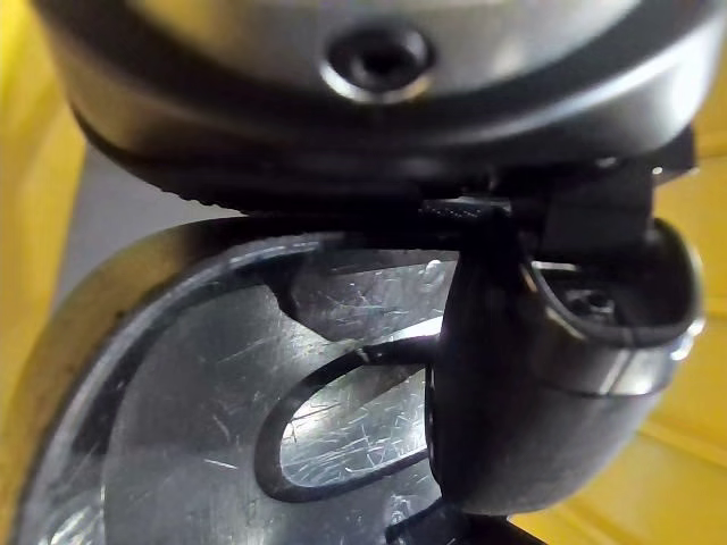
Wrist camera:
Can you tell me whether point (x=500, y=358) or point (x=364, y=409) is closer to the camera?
point (x=500, y=358)
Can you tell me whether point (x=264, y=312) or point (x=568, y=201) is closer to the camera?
point (x=568, y=201)
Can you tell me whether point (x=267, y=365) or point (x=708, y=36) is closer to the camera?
point (x=708, y=36)
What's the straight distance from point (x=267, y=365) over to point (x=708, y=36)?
~8.9 centimetres
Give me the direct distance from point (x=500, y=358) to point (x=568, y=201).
~2.8 centimetres
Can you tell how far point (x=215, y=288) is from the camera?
~7.0 centimetres
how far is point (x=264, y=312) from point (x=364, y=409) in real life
~4.3 centimetres
